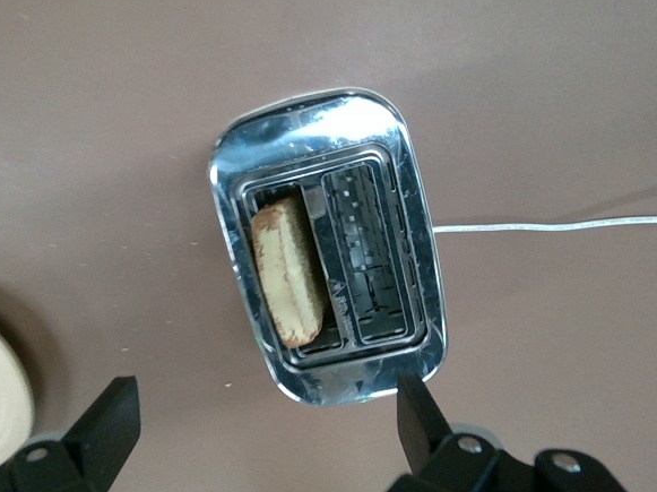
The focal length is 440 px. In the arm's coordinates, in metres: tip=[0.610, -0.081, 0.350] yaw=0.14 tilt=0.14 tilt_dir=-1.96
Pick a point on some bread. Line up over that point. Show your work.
Bread: at (286, 256)
Where the gripper would land: (295, 259)
Offset right in the picture ≈ -0.006 m
Offset up in the picture ≈ 0.003 m
Picture right, in the arm's axes = (cos(yaw), sin(yaw)) = (cos(0.14), sin(0.14)) = (0.990, 0.140)
Picture up, in the arm's axes = (-sin(yaw), cos(yaw)) = (-0.140, 0.990)
Move = offset right × picture right + offset up × picture up = -0.006 × (0.990, 0.140) + 0.003 × (-0.140, 0.990) = (-0.006, 0.002) m
Target = tip + move = (0.610, -0.081) + (-0.006, 0.002) = (0.604, -0.079) m
Length of the move = √((-0.006)² + 0.002²) = 0.006 m
Lined up before the move (within 0.02 m)? 0.006 < 0.02, so yes
